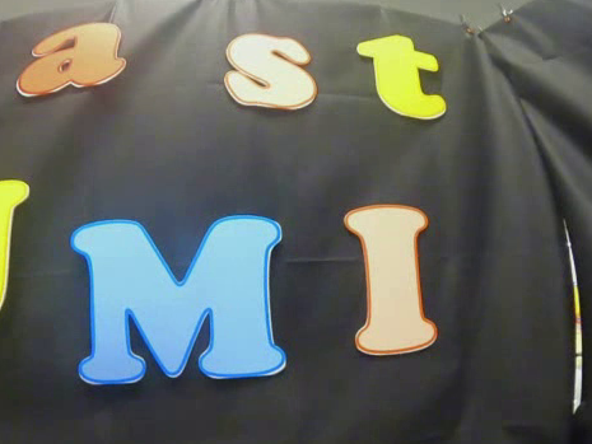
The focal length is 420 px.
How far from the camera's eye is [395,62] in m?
0.833

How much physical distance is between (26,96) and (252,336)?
0.710 metres

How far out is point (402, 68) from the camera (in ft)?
2.730

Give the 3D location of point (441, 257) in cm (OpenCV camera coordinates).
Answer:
(27.0, 6.3, 72.2)

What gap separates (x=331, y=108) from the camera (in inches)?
30.27

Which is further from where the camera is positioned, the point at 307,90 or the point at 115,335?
the point at 307,90

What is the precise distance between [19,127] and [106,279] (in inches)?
15.88

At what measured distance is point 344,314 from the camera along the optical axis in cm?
66.1

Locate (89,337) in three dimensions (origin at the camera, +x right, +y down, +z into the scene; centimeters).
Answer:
(-33.2, 20.0, 56.7)

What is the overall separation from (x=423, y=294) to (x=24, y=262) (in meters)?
0.701

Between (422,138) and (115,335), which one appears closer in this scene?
(115,335)

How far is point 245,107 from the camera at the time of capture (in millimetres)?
736

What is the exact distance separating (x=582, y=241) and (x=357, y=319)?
49.6 centimetres

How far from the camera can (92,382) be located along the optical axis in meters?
0.544

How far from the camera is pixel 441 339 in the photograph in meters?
0.680

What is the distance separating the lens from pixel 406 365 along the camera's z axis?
25.76 inches

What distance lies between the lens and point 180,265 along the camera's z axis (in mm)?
630

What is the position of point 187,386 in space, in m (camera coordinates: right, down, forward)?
(-0.170, 0.291, 0.575)

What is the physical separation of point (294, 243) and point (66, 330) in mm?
415

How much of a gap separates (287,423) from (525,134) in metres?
0.826
